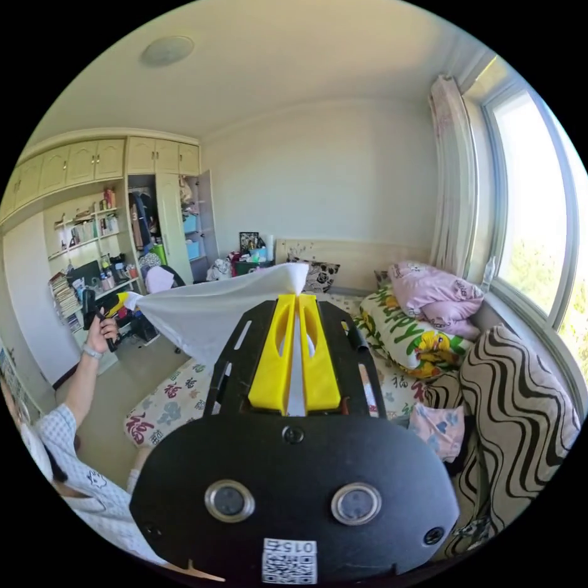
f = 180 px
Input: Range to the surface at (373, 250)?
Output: The depth is 1801 millimeters.
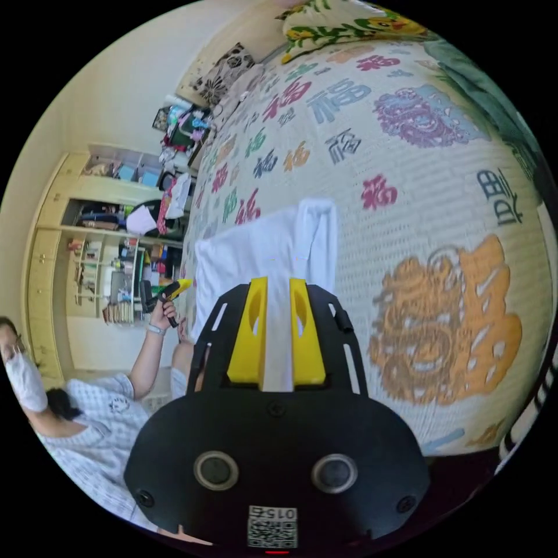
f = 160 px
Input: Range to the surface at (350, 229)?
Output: The depth is 190 millimeters.
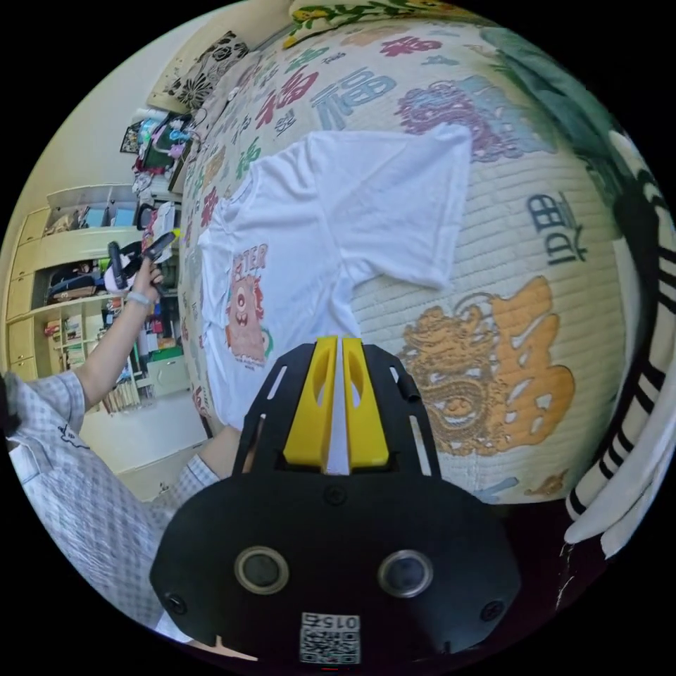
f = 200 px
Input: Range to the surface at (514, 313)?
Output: The depth is 130 millimeters.
